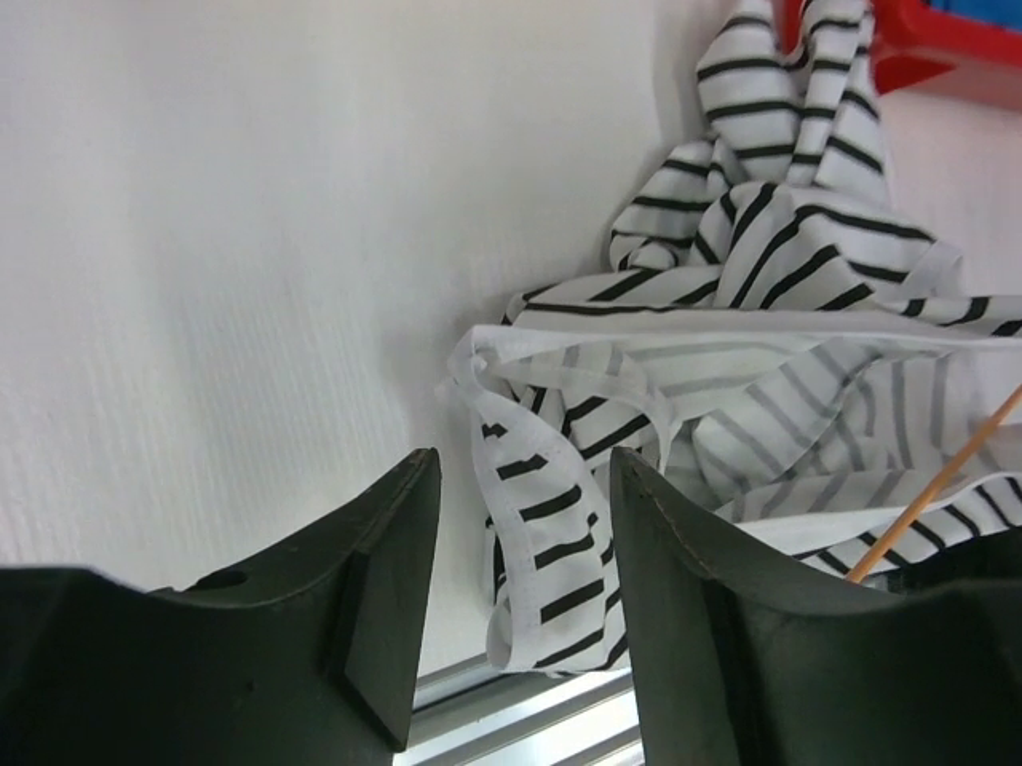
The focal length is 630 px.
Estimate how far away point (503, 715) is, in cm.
29.5
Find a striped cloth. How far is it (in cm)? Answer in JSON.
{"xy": [778, 339], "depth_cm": 23.8}
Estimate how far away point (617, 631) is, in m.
0.24
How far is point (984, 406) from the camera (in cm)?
27.7
